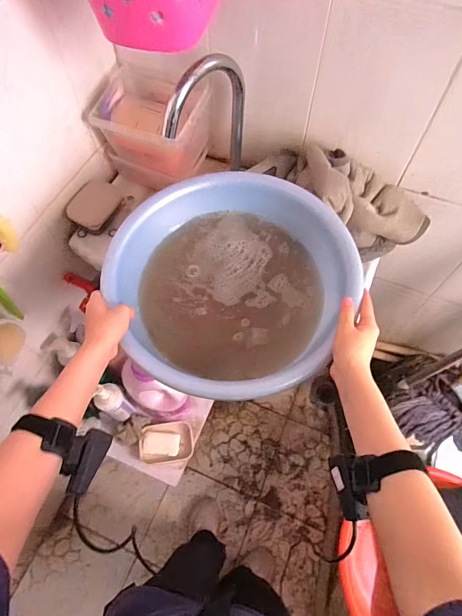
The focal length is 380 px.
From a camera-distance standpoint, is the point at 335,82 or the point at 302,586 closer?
the point at 335,82

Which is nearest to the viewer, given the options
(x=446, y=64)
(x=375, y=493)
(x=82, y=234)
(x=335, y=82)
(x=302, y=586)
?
(x=375, y=493)

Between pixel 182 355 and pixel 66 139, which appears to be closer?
pixel 182 355

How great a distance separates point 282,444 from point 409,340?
56.0cm

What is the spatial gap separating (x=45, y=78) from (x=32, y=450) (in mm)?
579

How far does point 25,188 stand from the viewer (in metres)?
0.661

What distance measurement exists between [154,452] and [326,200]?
71.1 centimetres

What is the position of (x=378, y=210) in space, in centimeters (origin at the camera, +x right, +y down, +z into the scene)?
(26.5, -17.5, 69.5)

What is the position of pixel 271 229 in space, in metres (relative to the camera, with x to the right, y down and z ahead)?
(0.071, -0.139, 0.684)

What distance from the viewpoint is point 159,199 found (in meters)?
0.630

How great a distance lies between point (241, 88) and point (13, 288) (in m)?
0.555

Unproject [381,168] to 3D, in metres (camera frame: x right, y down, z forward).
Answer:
(0.289, -0.266, 0.741)

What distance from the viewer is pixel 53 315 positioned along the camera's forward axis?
0.837m

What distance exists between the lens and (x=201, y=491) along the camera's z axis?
49.46 inches

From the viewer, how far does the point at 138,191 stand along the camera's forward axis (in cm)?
85.5

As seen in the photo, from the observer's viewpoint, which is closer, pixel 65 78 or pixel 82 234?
pixel 65 78

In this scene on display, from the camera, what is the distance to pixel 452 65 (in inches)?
22.50

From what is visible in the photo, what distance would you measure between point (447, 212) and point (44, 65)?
0.777 m

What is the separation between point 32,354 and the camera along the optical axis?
2.685 ft

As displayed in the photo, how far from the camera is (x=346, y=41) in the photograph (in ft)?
1.948

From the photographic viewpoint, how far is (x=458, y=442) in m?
1.167

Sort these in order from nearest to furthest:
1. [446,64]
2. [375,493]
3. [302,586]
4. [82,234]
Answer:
[375,493], [446,64], [82,234], [302,586]

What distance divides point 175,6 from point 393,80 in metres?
0.363
